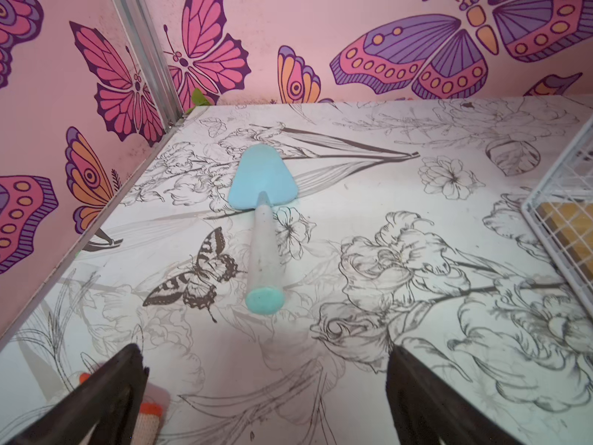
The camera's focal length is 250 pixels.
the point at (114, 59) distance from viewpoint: 33.3 cm
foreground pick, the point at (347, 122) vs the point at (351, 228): The point at (351, 228)
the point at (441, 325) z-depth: 18.0 cm
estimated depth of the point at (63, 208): 27.7 cm
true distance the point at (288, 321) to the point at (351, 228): 9.9 cm
